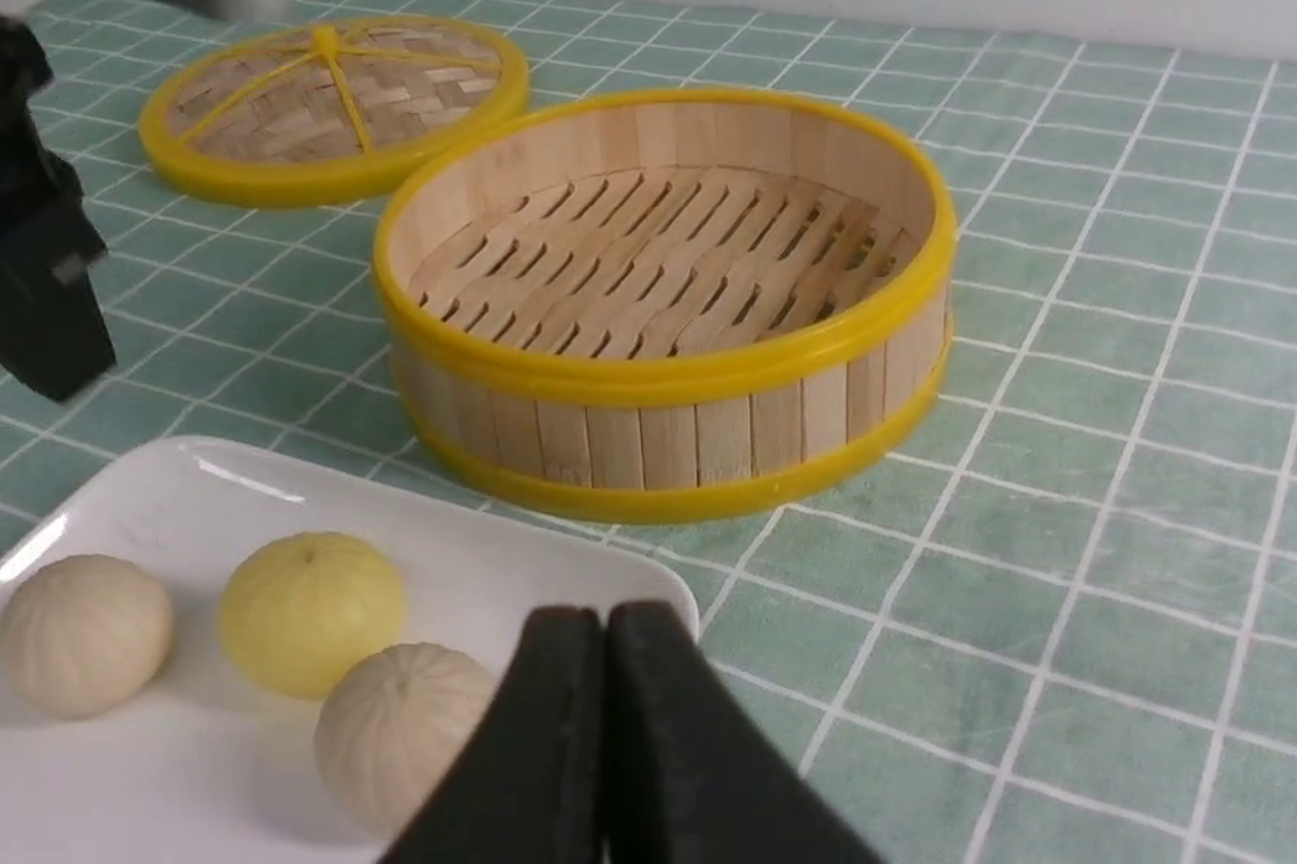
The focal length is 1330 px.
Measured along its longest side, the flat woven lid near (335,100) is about 7.8 inches.
